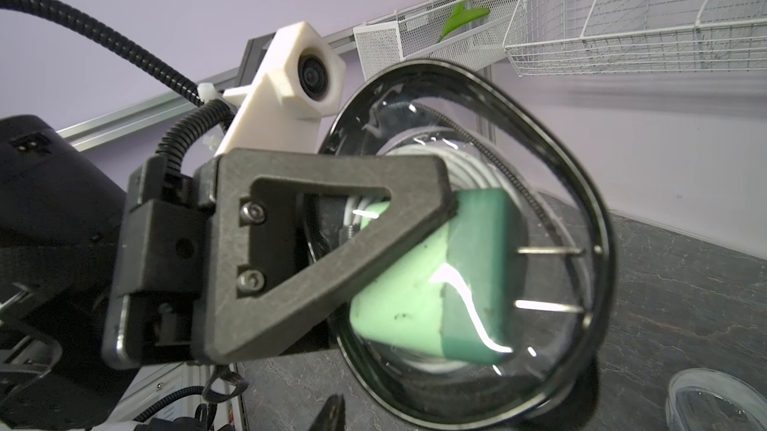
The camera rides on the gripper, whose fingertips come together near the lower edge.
three-part gripper move to the green plug at column 438, row 285 - Right: 1.2 cm, up: 4.4 cm, forward: 0.2 cm
